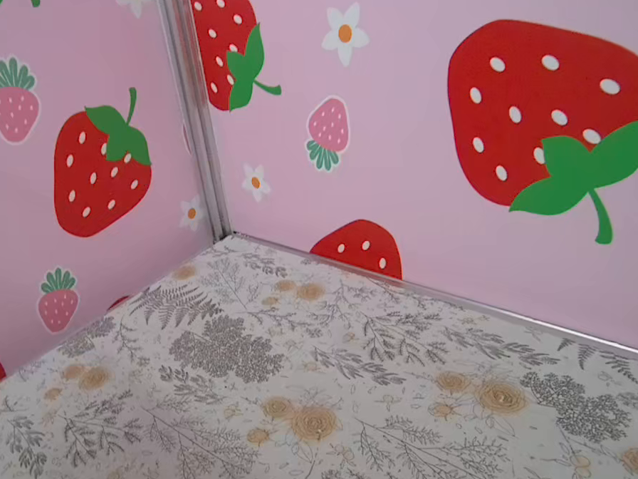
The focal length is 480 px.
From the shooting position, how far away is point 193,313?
64.4 cm

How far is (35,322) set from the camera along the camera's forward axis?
0.633 m

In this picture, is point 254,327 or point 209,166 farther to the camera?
point 209,166

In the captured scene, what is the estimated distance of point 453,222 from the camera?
24.58 inches

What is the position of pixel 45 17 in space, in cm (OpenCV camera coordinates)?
(-35.6, -27.3, 58.5)

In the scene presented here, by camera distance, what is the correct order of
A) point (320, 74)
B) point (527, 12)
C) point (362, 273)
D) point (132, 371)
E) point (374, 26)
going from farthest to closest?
point (362, 273) → point (320, 74) → point (374, 26) → point (132, 371) → point (527, 12)

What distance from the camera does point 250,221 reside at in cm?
84.6

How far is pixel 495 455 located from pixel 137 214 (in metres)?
0.584

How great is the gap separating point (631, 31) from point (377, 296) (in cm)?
32.9

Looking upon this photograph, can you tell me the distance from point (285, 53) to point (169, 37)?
0.204m

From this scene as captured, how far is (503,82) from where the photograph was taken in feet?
1.768

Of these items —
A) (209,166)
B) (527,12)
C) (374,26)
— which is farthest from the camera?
(209,166)

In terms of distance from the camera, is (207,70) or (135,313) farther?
(207,70)

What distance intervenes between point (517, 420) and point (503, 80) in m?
0.302

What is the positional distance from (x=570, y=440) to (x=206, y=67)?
64.7 centimetres

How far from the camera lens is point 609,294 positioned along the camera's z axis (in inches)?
21.83

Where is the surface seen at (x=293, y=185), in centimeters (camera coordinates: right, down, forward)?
(-4.5, -7.5, 75.5)

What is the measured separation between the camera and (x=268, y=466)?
42.5 centimetres

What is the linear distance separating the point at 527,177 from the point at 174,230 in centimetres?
53.0

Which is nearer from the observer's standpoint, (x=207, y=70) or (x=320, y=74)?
(x=320, y=74)

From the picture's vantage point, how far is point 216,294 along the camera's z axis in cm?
68.1

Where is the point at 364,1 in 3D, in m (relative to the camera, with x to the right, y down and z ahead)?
(0.042, -0.246, 0.588)

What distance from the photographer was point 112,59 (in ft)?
2.211
